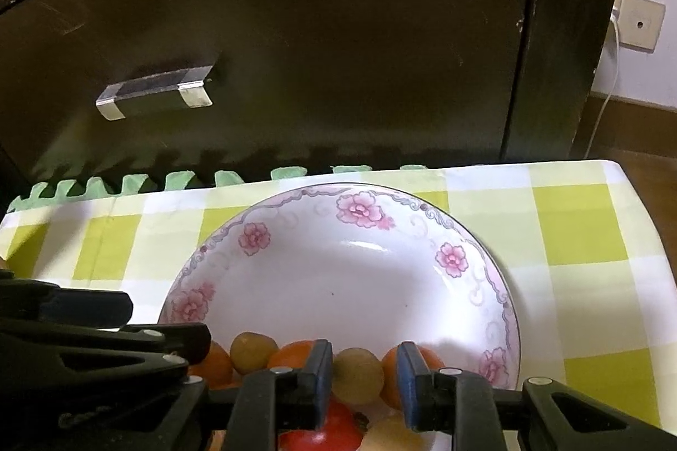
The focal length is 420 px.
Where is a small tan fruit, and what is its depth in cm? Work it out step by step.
Pixel: (356, 372)
Edges: (356, 407), (360, 348)
Size in pixels = sqrt((360 - 356)^2 + (407 - 348)^2) = 59 px
Real size: about 2.6 cm
Depth = focal length * real size / size in pixels = 420 * 2.6 / 59 = 18.5 cm
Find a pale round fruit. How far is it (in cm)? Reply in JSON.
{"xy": [392, 442], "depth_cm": 16.1}
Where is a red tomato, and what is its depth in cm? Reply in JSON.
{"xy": [325, 439], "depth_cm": 16.6}
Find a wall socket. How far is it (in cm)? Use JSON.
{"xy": [637, 28], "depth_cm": 47.1}
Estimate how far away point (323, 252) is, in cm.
23.8
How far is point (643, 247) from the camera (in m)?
0.218
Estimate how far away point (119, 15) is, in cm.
18.9
